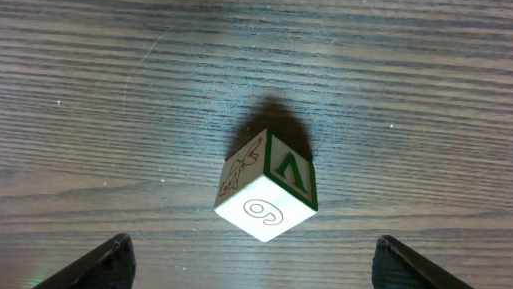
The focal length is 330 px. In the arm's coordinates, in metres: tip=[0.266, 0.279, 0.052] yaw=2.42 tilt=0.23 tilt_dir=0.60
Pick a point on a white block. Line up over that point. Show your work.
White block: at (267, 191)
Where the gripper would land: (257, 175)
Error right in the picture ~ 0.004 m
Error up in the picture ~ -0.005 m
Picture right, in the arm's axes = (cos(yaw), sin(yaw)) = (cos(2.42), sin(2.42)) = (-0.751, 0.661)
Picture up, in the arm's axes = (-sin(yaw), cos(yaw)) = (-0.661, -0.751)
Move = error right * picture right + error up * picture up = 0.004 * (-0.751, 0.661) + (-0.005) * (-0.661, -0.751) = (0.000, 0.006) m
New position = tip + move = (0.266, 0.279) + (0.000, 0.006) = (0.266, 0.285) m
Length of the move = sqrt(0.000**2 + 0.006**2) = 0.006 m
Already lined up (within 0.02 m)? 0.006 < 0.02, so yes
